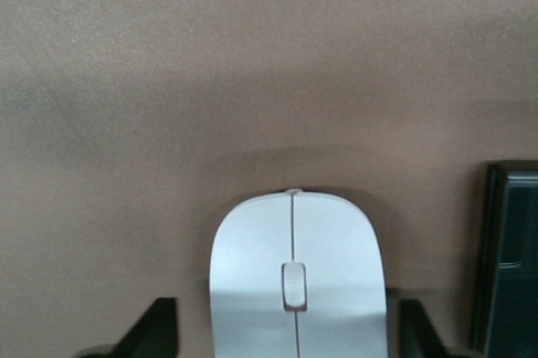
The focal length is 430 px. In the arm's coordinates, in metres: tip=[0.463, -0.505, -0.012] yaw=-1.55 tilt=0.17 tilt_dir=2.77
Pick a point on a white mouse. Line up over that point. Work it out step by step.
White mouse: pixel (295, 323)
Spot straight below the gripper: (288, 327)
Offset right in the picture ≈ 0.006 m
Offset up in the picture ≈ 0.019 m
Picture right, in the arm's axes = (cos(yaw), sin(yaw)) = (cos(-1.55), sin(-1.55)) = (0.021, -1.000)
Picture up, in the arm's axes = (-sin(yaw), cos(yaw)) = (1.000, 0.021)
Move = offset right * picture right + offset up * picture up = 0.006 * (0.021, -1.000) + 0.019 * (1.000, 0.021) = (0.019, -0.006) m
New position = tip + move = (0.463, -0.505) + (0.019, -0.006) = (0.482, -0.511) m
Distance to move = sqrt(0.019^2 + (-0.006)^2) = 0.01992 m
Lined up before moving (within 0.02 m)? 0.01992 < 0.02, so yes
